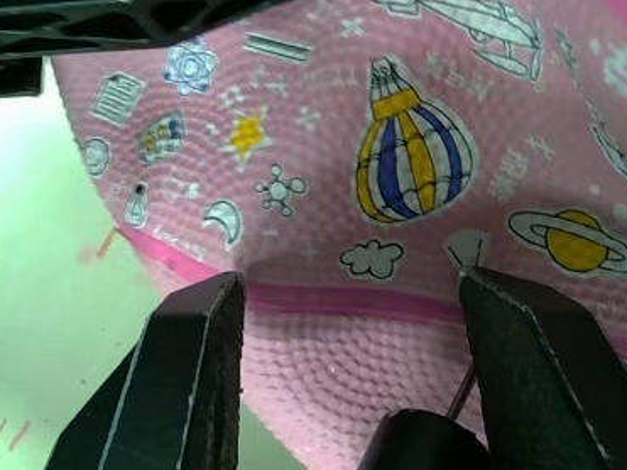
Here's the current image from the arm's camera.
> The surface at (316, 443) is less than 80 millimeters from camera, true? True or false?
False.
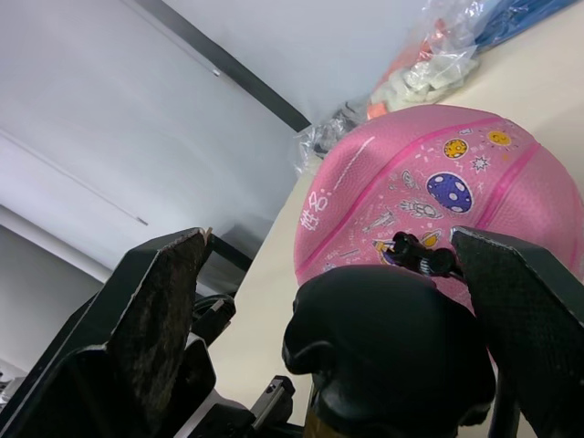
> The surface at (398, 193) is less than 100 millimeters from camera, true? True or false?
False.
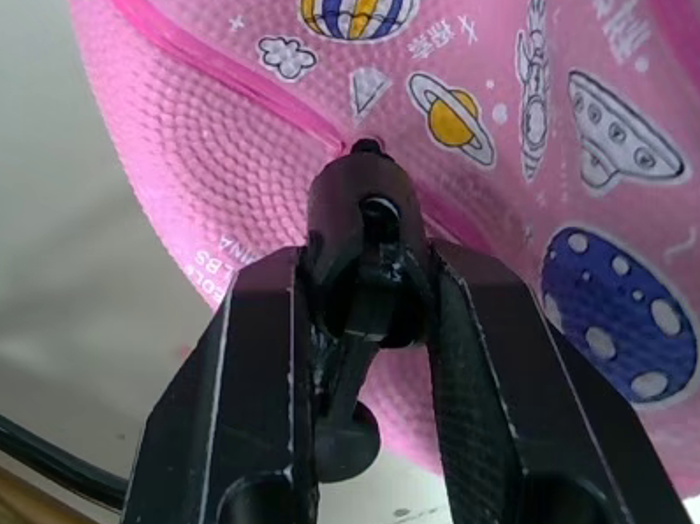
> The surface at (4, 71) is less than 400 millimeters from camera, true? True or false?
True.
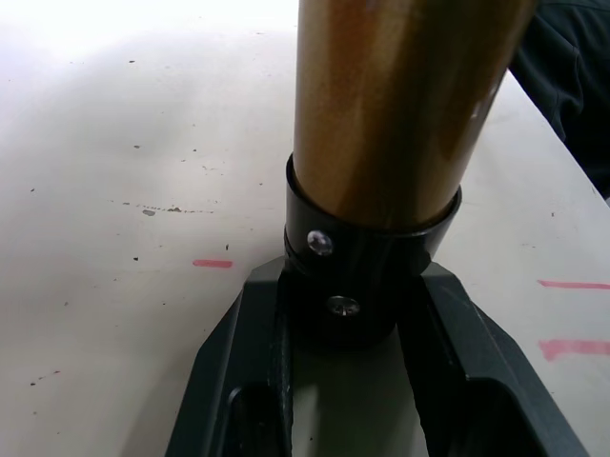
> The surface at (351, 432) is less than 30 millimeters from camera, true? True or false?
False.
